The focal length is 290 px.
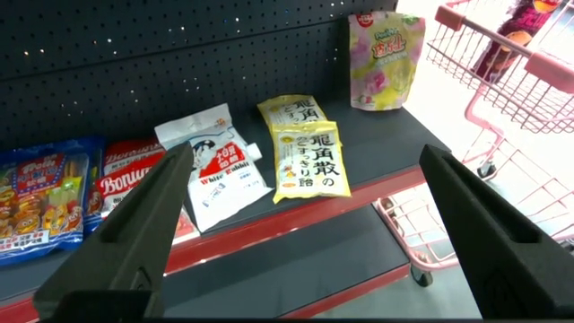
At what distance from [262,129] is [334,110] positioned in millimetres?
176

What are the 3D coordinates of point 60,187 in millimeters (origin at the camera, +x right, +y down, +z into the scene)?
(-378, 32, 489)

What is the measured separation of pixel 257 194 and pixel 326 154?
151 millimetres

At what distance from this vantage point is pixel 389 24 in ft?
1.99

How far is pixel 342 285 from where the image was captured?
80.0 cm

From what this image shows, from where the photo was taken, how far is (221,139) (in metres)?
0.54

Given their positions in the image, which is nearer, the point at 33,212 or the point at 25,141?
the point at 33,212

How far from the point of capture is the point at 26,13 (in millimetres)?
425

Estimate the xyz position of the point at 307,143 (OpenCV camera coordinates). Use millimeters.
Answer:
(40, -47, 573)

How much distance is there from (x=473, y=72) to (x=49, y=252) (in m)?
0.82

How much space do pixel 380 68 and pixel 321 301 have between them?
594mm

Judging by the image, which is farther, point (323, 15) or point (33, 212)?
point (323, 15)

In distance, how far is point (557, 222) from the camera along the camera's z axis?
1125mm

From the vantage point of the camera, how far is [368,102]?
0.67m

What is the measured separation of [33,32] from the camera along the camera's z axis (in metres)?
0.44

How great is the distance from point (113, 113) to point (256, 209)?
1.141ft

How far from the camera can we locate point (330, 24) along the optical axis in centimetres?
61.4

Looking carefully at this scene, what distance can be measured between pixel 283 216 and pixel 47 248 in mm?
352

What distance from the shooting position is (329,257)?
84.7 cm

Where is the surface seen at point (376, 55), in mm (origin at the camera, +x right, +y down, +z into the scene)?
(189, -237, 618)
